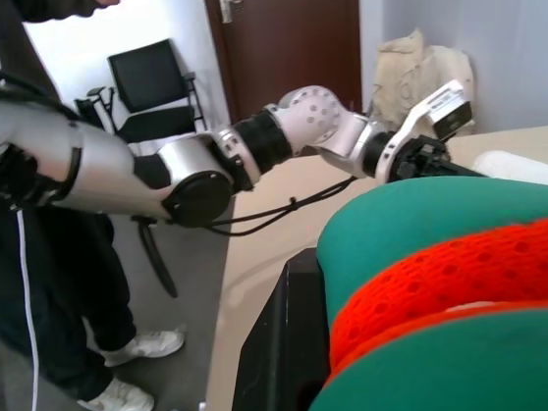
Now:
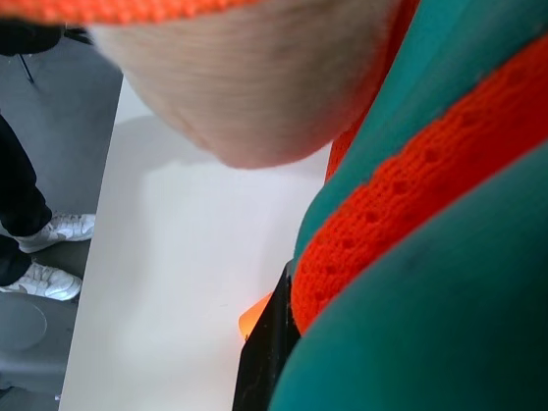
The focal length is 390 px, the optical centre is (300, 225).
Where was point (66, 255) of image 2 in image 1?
[143, 372]
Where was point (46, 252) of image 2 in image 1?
[126, 367]
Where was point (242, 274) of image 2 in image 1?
out of view
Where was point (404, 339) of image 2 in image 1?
out of view
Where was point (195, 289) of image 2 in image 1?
out of view
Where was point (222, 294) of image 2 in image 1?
out of view
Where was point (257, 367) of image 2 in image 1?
on the gripper
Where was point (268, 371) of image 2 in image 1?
on the gripper
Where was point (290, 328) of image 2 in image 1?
on the gripper
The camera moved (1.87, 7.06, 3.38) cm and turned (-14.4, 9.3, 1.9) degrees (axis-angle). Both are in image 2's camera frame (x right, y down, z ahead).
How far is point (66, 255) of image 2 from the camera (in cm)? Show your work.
In image 1: (143, 372)
Lens distortion: small
Without the rotation = (143, 372) rotated by (14.4, -9.3, -1.9) degrees = (80, 281)
Shift in y = 281 - 255 = 26 px
Pixels from centre = 281 - 225 = 56 px
Depth = (focal length · move down - pixels from centre · move ahead) / shift = (390 · 7.06 - 56 · 3.38) / 26 = (2753.4 - 189.28) / 26 = 2564.12 / 26 = 98.6 cm
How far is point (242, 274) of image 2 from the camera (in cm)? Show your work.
In image 1: out of view, so can't triangulate
Depth by eye ≈ 29.1 cm
